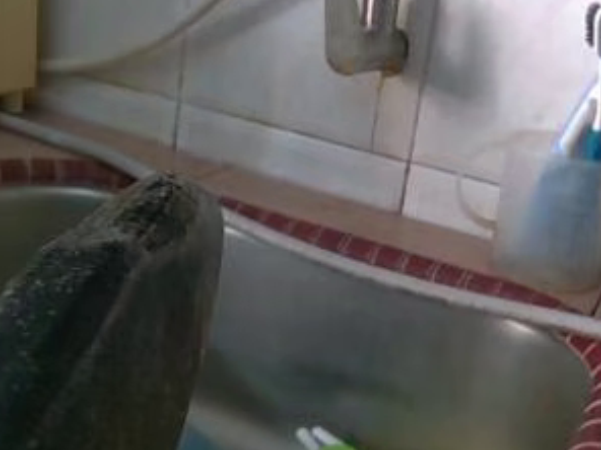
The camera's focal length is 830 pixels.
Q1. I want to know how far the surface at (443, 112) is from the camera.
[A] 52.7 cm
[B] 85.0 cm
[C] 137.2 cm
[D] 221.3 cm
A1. [A]

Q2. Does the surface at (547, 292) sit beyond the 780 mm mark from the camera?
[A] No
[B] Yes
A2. [A]

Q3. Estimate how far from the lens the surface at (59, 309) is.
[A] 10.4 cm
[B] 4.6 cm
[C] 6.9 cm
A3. [C]

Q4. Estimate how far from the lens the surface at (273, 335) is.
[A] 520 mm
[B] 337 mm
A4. [A]

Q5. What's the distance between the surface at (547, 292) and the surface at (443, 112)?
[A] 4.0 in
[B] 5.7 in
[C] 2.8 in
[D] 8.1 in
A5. [B]

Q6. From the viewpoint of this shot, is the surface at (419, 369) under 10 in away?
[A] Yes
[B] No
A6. [B]

